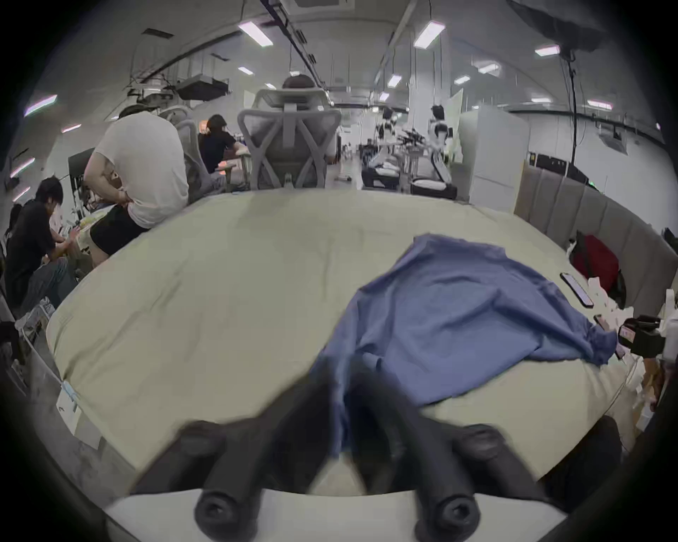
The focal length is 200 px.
The image puts pixel x=224, y=297 at a depth of 29.9 centimetres.
The camera sees pixel x=355, y=276 at a depth of 35.9 centimetres.
The camera sees pixel x=469, y=288 at a depth of 31.6 centimetres.
